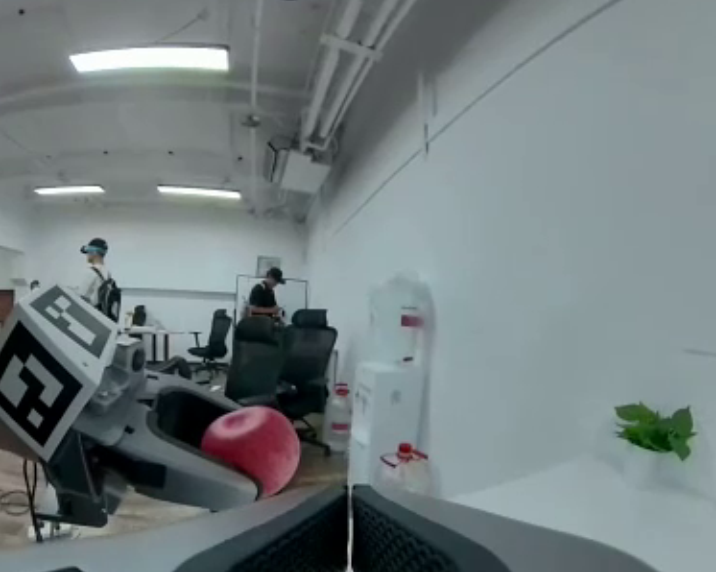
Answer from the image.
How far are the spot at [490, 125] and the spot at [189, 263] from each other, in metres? 4.527 m or so.
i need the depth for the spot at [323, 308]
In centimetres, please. About 347.5 cm.
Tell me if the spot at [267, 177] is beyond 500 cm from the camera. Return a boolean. false
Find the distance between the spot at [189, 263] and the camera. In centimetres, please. I'd estimate 430.9 cm.
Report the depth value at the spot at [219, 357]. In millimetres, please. 4047 mm or so.
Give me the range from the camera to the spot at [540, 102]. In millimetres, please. Its depth is about 902 mm.
